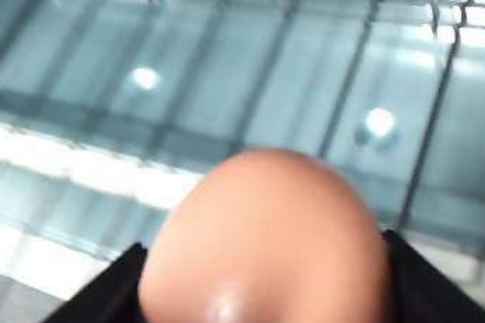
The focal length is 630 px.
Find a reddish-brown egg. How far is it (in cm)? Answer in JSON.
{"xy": [266, 278], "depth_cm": 8.9}
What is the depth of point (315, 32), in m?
0.263
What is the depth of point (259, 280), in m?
0.089
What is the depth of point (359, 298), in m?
0.092
